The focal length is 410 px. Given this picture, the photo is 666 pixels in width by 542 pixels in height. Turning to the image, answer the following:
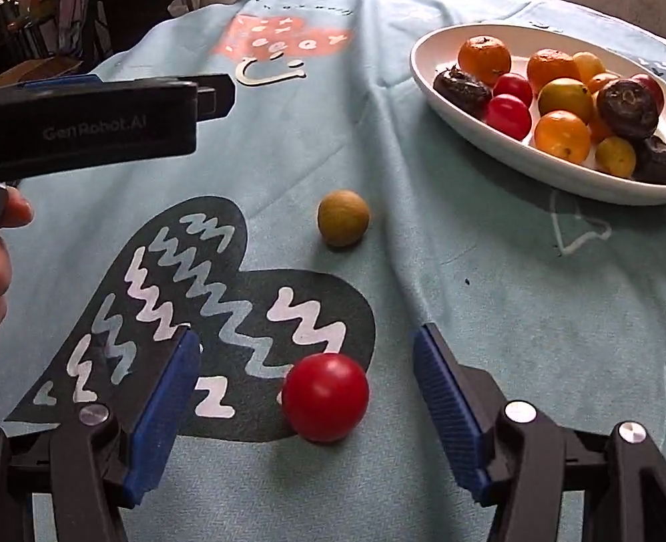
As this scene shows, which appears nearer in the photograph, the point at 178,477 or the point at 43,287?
the point at 178,477

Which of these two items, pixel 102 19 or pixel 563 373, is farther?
pixel 102 19

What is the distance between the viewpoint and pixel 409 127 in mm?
259

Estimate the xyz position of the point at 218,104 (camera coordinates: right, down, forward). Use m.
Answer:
(-0.047, -0.067, 0.153)

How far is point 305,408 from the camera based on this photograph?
125 millimetres

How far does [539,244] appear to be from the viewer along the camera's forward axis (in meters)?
0.191

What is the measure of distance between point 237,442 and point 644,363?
172 mm

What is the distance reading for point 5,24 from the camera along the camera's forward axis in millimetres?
2126

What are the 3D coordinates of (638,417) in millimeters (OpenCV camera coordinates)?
(124, 63, 124)

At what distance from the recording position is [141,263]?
0.648 feet

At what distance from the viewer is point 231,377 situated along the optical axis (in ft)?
0.514

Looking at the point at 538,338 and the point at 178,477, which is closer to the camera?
the point at 178,477

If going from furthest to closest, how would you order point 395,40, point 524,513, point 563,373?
point 395,40, point 563,373, point 524,513

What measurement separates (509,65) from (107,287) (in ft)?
1.047

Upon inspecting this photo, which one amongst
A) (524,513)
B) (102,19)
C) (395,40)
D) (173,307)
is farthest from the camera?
(102,19)

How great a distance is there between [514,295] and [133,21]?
6.223 feet

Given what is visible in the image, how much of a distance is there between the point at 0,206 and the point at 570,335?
23.6cm

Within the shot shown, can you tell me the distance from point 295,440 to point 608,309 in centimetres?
14.8

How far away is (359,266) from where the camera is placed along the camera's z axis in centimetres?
19.2

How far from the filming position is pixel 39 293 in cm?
18.7

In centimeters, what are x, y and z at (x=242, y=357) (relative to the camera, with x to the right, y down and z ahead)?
(-3.6, 3.6, 16.3)

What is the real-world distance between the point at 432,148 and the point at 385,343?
0.138 metres

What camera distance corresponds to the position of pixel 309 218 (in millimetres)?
214
